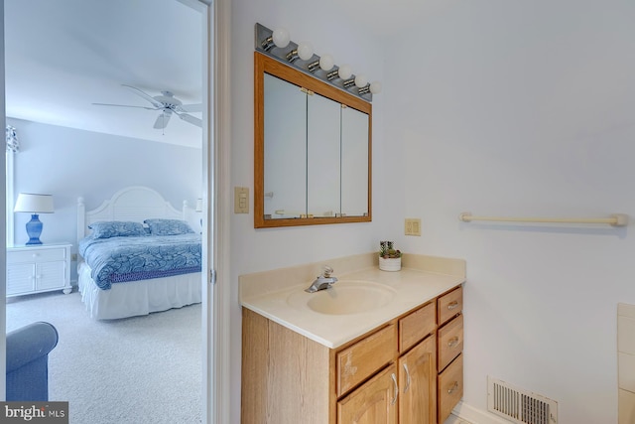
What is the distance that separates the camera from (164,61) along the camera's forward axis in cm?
223

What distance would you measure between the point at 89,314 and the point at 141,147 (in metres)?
3.01

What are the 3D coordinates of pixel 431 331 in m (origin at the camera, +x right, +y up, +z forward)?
(0.54, -0.57, 1.28)

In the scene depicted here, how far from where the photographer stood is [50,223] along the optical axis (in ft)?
13.2

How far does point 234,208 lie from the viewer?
1.12m

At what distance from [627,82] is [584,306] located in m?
1.00

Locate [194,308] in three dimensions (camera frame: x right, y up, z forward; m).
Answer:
(-1.53, -1.20, 3.36)

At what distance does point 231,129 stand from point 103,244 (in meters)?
3.54

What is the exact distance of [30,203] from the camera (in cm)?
355

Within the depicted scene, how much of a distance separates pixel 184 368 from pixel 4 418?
139 cm

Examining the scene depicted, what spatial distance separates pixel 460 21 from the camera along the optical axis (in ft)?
5.21

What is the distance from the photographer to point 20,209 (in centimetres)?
351

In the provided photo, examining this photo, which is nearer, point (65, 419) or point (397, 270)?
point (65, 419)

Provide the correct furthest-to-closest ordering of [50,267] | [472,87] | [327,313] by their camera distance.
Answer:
1. [50,267]
2. [472,87]
3. [327,313]

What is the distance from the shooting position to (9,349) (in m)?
0.97

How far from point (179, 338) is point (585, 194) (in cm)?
314

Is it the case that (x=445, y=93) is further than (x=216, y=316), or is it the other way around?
(x=445, y=93)

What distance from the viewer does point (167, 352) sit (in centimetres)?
229

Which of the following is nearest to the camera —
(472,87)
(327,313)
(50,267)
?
(327,313)

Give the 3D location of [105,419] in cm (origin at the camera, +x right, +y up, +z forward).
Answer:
(-124, -121, 157)

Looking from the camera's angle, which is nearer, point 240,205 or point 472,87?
point 240,205

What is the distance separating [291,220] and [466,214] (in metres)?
1.01

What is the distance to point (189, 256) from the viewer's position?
3.37 meters
